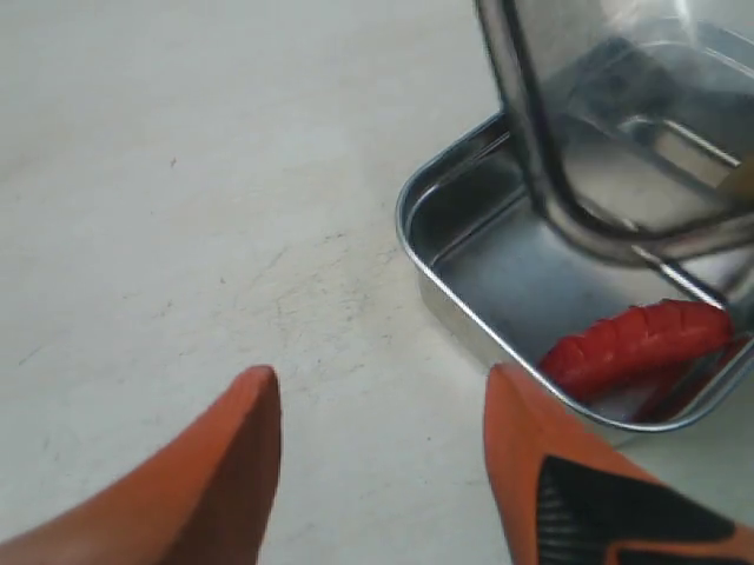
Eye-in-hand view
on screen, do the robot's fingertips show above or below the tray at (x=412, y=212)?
below
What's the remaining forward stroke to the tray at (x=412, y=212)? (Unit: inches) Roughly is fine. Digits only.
6
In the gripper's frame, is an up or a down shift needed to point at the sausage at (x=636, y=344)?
down
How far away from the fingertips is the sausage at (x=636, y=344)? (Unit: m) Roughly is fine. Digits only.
0.17
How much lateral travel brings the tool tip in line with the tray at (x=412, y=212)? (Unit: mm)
right 16
